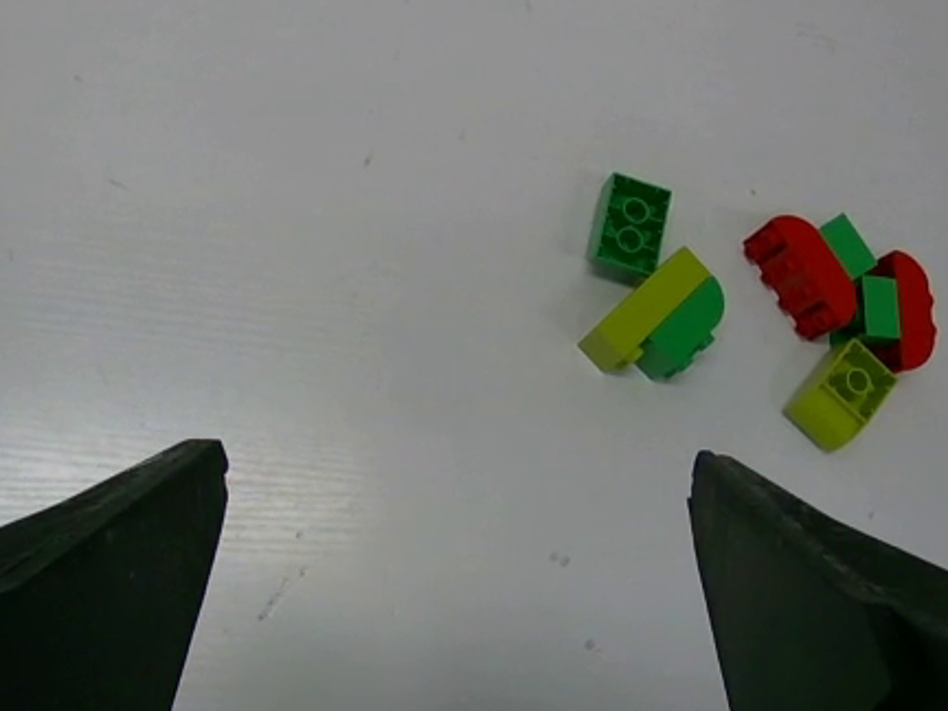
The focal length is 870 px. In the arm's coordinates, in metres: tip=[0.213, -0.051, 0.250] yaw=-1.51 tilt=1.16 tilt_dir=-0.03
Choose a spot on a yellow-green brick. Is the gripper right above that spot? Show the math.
Yellow-green brick: pixel (611, 345)
Spot straight below the gripper: (357, 551)
Error right in the picture ≈ 0.109 m
Error up in the picture ≈ 0.094 m
Picture right, in the arm's axes = (cos(yaw), sin(yaw)) = (cos(-1.51), sin(-1.51)) = (0.061, -0.998)
Picture up, in the arm's axes = (-sin(yaw), cos(yaw)) = (0.998, 0.061)
Move = error right * picture right + error up * picture up = 0.109 * (0.061, -0.998) + 0.094 * (0.998, 0.061) = (0.100, -0.103) m
Goal = tip + move = (0.213, -0.051) + (0.100, -0.103) = (0.313, -0.154) m
Length of the move = sqrt(0.100^2 + (-0.103)^2) = 0.144 m
Lined up (within 0.02 m)? 0.144 >= 0.02, so no
